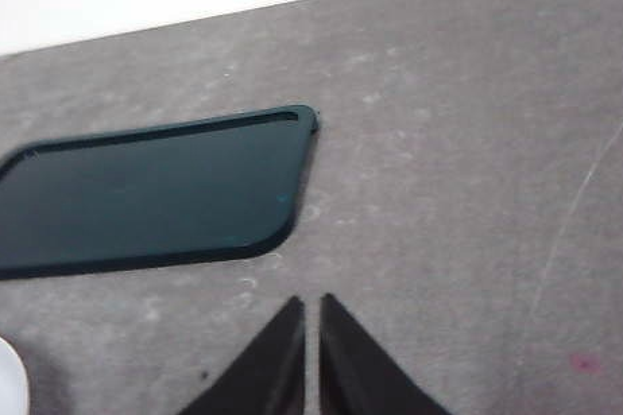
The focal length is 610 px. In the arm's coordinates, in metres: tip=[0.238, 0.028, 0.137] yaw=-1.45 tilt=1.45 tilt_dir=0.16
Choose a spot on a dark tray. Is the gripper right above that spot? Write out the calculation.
Dark tray: at (122, 198)
Spot straight below the gripper: below the picture
Error right in the picture ≈ -0.161 m
Error up in the picture ≈ 0.261 m
Picture right, in the arm's axes = (cos(yaw), sin(yaw)) = (cos(-1.45), sin(-1.45)) = (0.121, -0.993)
Picture up, in the arm's axes = (-sin(yaw), cos(yaw)) = (0.993, 0.121)
Move = error right · picture right + error up · picture up = -0.161 · (0.121, -0.993) + 0.261 · (0.993, 0.121) = (0.240, 0.191) m
Goal = tip + move = (0.238, 0.028) + (0.240, 0.191) = (0.478, 0.219) m
Length of the move = √(0.240² + 0.191²) = 0.307 m
Lined up (within 0.02 m)? 0.307 ≥ 0.02, so no
